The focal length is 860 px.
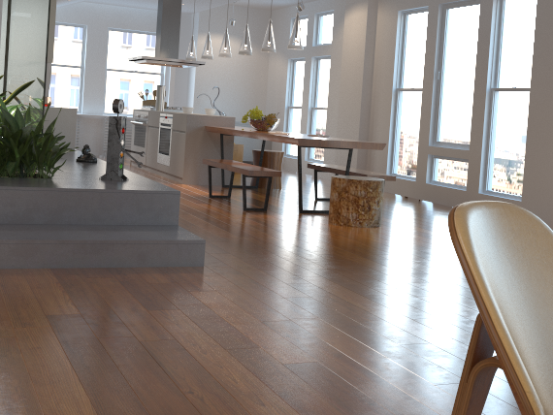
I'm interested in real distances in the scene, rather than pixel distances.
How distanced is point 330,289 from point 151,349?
150 centimetres

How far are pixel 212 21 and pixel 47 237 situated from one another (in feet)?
33.9

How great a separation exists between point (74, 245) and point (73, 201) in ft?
2.05

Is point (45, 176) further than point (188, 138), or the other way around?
point (188, 138)

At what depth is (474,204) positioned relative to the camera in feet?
6.26

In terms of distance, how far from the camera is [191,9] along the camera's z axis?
14.1m

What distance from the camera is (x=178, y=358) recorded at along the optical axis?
318 cm

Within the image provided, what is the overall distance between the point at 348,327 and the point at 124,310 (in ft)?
3.22

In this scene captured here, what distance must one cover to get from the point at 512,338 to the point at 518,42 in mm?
7554

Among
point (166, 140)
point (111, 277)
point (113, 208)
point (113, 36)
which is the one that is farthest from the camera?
point (113, 36)

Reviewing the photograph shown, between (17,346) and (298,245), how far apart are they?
301 cm

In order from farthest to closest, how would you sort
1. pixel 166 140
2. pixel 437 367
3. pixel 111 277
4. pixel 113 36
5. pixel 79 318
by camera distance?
pixel 113 36 > pixel 166 140 > pixel 111 277 > pixel 79 318 > pixel 437 367

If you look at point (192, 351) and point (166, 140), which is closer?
point (192, 351)

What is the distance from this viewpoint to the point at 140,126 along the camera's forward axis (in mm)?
12390

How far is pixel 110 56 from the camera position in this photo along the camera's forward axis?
14.7m

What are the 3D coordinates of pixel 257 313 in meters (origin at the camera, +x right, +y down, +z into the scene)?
(-0.08, 0.48, 3.94)

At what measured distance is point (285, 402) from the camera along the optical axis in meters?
2.76

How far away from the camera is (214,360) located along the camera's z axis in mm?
3179

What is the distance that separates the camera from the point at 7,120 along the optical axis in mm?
5805

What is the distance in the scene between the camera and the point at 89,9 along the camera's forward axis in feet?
47.0

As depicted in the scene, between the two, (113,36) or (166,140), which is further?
(113,36)

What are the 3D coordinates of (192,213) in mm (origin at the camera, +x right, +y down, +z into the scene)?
(-715, 50, 7470)

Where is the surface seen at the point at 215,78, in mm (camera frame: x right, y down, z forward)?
(-1035, -2217, 14712)
